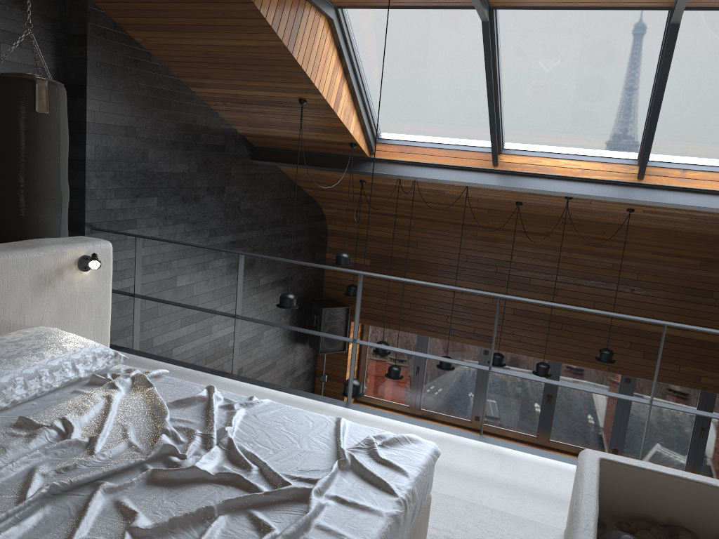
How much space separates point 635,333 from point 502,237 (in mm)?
2034

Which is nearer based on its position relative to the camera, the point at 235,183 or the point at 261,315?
the point at 235,183

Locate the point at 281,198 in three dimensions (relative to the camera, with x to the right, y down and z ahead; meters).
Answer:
(-0.97, -0.86, 7.75)

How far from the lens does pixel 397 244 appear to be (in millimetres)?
8853

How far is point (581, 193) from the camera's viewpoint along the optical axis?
5782mm

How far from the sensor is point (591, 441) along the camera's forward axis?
28.5 ft

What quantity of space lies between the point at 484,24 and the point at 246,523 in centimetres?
416

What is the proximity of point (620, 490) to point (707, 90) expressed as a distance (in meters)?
3.73

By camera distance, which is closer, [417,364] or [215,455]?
[215,455]

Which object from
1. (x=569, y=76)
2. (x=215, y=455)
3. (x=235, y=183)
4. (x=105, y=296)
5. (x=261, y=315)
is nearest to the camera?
(x=215, y=455)

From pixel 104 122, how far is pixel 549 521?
13.9 ft

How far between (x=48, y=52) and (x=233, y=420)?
359 centimetres

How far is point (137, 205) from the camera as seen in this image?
5391 millimetres

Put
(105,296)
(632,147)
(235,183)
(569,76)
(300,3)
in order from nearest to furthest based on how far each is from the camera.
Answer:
(105,296) < (300,3) < (569,76) < (632,147) < (235,183)

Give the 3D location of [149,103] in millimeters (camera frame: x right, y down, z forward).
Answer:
(-1800, -1415, 5347)

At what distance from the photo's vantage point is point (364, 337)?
9.74m

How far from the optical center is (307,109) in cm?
568

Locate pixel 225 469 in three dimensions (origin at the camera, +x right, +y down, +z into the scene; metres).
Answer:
(-0.43, 0.65, 2.01)

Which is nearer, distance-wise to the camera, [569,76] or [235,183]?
[569,76]

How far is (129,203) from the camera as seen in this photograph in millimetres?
5299

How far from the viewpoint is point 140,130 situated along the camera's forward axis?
5292mm

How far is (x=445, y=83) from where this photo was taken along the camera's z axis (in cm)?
568

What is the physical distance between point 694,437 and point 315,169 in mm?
6038
